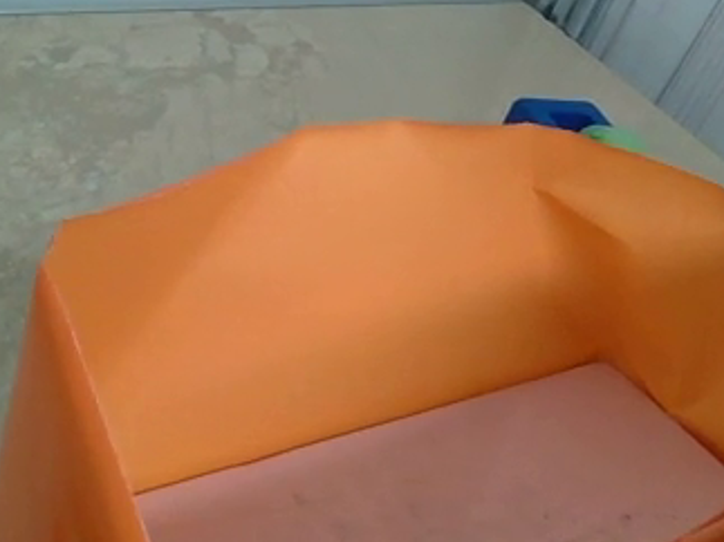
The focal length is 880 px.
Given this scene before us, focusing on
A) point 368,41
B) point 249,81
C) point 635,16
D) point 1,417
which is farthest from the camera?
point 635,16

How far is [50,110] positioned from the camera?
451 millimetres

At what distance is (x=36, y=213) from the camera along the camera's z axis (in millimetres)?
395

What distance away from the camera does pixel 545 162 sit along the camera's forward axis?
183mm

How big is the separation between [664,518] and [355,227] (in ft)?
0.268

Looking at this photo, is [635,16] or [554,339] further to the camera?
[635,16]

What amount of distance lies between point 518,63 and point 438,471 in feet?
1.853

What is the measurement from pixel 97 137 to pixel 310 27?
0.725ft

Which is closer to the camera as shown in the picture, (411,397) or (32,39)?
(411,397)

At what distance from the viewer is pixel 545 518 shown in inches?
6.55

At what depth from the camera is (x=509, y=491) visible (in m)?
0.170

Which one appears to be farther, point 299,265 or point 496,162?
point 496,162

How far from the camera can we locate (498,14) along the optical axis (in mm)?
750

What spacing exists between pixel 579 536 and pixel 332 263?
6.7 centimetres

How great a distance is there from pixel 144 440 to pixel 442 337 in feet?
0.214

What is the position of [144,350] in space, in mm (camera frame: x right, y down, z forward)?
(-34, 12, 139)

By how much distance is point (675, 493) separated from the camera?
0.582ft

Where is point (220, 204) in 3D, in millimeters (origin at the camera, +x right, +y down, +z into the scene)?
(-23, -11, 140)

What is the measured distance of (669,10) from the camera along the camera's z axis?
76.9 centimetres

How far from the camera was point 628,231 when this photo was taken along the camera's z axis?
0.605 feet

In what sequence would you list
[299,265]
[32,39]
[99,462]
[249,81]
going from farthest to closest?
[249,81] > [32,39] > [299,265] > [99,462]

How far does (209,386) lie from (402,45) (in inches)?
20.88

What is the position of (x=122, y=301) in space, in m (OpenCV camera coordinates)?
(-0.036, 0.004, 0.132)
